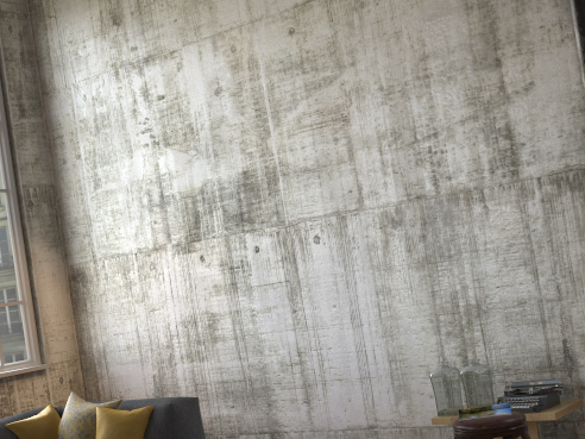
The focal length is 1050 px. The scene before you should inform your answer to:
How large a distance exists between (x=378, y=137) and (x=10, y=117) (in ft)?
12.3

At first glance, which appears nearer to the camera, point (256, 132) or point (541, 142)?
point (541, 142)

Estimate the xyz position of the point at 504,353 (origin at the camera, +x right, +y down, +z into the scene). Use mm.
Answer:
(1485, 942, 7399)

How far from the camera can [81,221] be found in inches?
387

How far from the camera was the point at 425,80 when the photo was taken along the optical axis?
7.68 metres

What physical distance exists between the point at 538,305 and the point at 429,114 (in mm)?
1564

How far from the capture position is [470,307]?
7541mm

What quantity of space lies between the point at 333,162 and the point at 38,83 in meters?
3.45

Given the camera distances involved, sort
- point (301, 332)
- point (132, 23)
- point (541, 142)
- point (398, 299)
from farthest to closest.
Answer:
1. point (132, 23)
2. point (301, 332)
3. point (398, 299)
4. point (541, 142)

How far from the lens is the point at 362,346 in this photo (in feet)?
26.5

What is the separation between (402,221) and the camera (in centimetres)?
783

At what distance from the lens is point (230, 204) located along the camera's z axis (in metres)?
8.78

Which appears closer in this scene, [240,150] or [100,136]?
[240,150]

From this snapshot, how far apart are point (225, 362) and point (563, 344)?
9.77 feet

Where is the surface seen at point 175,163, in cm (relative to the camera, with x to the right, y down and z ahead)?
(-101, -48, 911)

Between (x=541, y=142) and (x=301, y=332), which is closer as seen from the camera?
(x=541, y=142)

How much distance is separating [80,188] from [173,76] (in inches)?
59.9

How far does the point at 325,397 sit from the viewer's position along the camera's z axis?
8.30 metres

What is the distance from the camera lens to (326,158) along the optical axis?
8.20 m

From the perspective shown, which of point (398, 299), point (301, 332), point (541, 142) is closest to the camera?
point (541, 142)

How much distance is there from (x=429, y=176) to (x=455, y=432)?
226cm

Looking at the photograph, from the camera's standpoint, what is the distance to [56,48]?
9.92 meters

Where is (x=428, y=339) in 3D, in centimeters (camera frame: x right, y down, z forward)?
(100, 88, 775)
